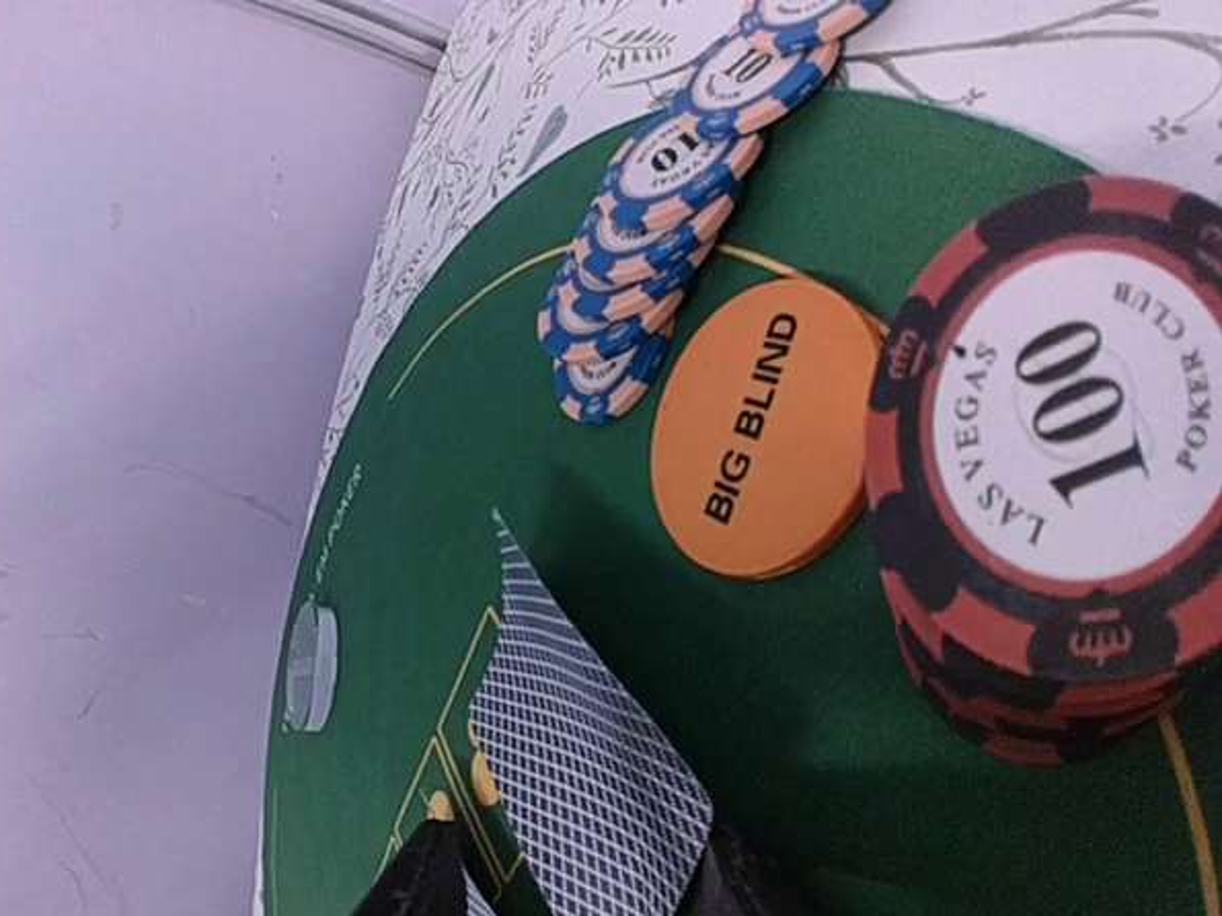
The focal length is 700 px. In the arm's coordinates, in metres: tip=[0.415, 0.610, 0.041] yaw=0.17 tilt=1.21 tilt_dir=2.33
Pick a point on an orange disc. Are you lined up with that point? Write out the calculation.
Orange disc: pixel (756, 461)
Going straight down, the gripper lands at: (639, 842)
Offset right in the picture ≈ 0.028 m
Offset up in the picture ≈ 0.056 m
Picture right, in the arm's axes = (cos(yaw), sin(yaw)) = (cos(0.17), sin(0.17)) = (0.986, 0.169)
Picture up, in the arm's axes = (-sin(yaw), cos(yaw)) = (-0.169, 0.986)
Move = offset right × picture right + offset up × picture up = 0.028 × (0.986, 0.169) + 0.056 × (-0.169, 0.986) = (0.018, 0.060) m
Goal = tip + move = (0.415, 0.610) + (0.018, 0.060) = (0.433, 0.670) m
Distance to move = √(0.018² + 0.060²) = 0.063 m
Lined up (within 0.02 m)? 0.063 ≥ 0.02, so no
